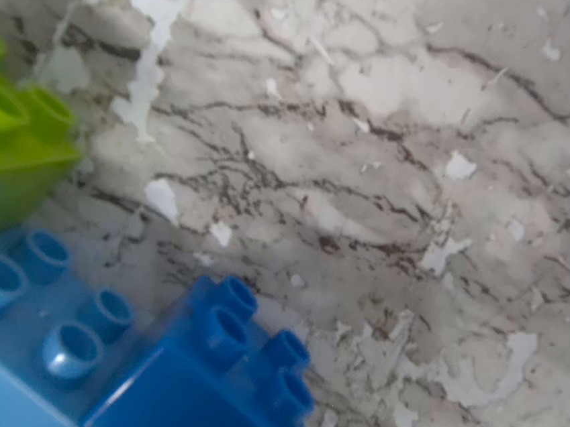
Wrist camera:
Let me know whether the spot at (x=364, y=184) is farther from the camera than 2 inches. Reply YES or NO.
YES
Would the spot at (x=512, y=348) be more than 1.9 inches from the camera in this shot? Reply YES or NO.
YES
How far apart, point to point, are the spot at (x=372, y=265) and the spot at (x=288, y=2)? Measure in inches. Round it.
About 2 inches
What's the depth of the spot at (x=372, y=265) in this frame? Measure in inches. Round it.
About 4 inches
What's the range from the camera to the spot at (x=525, y=339)? Measure in inches. Round it.
About 4 inches
How far from the camera would you say the spot at (x=288, y=2) is? Measure in inches. Round it.
About 4 inches
How much distance lies between the spot at (x=512, y=348) and the spot at (x=125, y=7), point to point? Measure in inches. Round it.
About 4 inches
